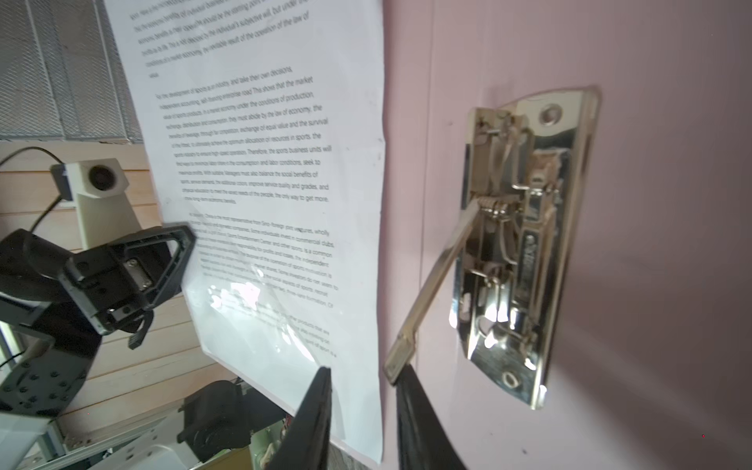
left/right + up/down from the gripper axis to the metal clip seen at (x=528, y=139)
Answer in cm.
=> 5.5 centimeters right, then 7.5 centimeters up
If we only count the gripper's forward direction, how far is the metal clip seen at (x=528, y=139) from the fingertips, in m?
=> 0.022 meters
